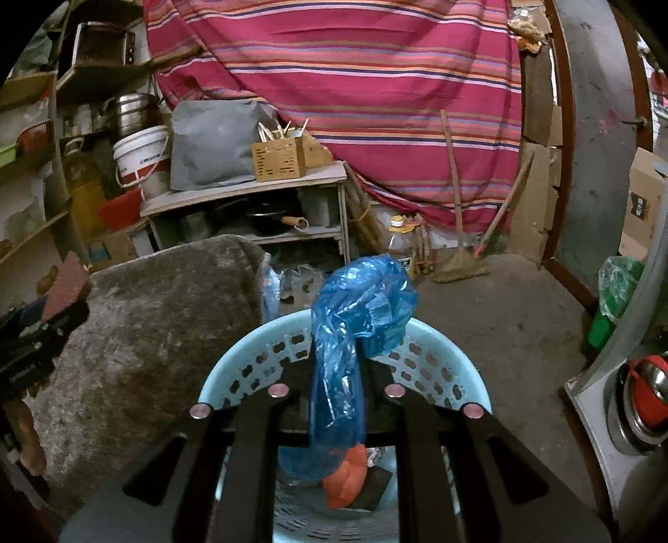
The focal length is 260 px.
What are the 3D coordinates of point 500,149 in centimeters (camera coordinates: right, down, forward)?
(86.6, -65.2, 102.9)

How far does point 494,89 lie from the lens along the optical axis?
2.788 feet

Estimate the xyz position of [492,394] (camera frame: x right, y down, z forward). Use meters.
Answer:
(0.506, 0.387, 0.650)

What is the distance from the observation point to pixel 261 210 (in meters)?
0.839

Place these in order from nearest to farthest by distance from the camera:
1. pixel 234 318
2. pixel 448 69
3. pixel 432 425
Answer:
pixel 432 425 → pixel 234 318 → pixel 448 69

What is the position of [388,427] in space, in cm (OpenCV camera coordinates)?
(1.5, 4.4, 6.3)

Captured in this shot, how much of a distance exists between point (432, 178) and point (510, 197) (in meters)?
0.499

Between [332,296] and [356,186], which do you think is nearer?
[332,296]

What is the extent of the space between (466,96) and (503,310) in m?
1.021

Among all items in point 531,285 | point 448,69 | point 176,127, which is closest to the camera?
point 176,127

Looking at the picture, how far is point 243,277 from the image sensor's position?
423 millimetres

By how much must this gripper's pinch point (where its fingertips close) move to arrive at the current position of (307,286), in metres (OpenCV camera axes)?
(-0.114, 0.013, 0.916)

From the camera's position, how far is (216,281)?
1.220ft

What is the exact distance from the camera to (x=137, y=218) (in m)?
0.794

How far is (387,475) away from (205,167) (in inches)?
39.94

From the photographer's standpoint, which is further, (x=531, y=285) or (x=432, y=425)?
(x=531, y=285)

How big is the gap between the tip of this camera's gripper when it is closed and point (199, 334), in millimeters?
218

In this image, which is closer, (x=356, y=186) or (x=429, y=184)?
(x=356, y=186)

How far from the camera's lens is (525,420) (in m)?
0.538

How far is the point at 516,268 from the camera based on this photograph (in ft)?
3.900

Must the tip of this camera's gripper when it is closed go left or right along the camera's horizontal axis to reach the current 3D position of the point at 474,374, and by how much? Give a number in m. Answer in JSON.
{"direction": "right", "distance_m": 0.123}

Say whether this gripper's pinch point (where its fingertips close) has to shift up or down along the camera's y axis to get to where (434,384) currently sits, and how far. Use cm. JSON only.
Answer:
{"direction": "down", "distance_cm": 8.3}

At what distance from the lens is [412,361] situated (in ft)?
0.886

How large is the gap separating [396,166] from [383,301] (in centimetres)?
113.0

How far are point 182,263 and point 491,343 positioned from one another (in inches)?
39.77

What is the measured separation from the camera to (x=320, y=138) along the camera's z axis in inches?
39.71

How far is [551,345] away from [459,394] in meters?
0.946
